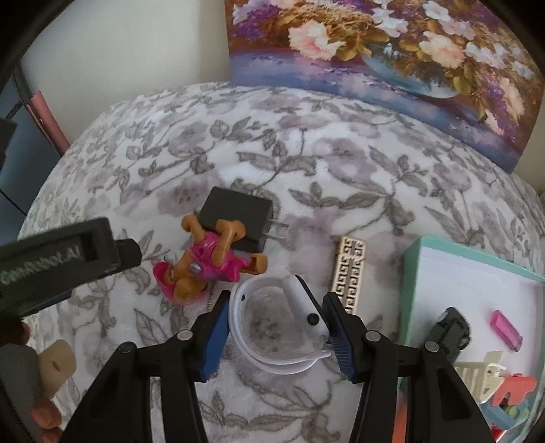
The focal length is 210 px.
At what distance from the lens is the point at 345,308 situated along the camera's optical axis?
0.129 meters

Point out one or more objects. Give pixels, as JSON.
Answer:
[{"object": "black toy car", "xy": [449, 331]}, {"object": "black plug adapter", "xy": [238, 218]}]

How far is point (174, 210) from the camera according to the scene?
189 millimetres

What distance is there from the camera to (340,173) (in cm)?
19.5

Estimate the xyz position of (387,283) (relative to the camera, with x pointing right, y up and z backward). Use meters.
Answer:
(0.088, -0.034, -0.146)

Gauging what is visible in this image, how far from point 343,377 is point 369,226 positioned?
12.4 cm

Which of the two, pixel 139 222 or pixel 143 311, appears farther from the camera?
pixel 139 222

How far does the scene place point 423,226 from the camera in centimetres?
16.4

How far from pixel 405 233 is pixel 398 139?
146 millimetres

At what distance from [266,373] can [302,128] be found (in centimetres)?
25.5

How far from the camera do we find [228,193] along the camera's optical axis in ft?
0.520

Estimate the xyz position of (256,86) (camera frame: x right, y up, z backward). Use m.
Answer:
(-0.035, 0.274, -0.300)

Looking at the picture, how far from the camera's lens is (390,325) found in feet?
0.434

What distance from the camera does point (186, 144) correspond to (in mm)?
237

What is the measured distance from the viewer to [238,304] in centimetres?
10.8

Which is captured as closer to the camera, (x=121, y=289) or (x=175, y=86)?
(x=121, y=289)

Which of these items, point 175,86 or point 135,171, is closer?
point 135,171

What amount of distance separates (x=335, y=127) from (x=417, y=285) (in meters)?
0.209
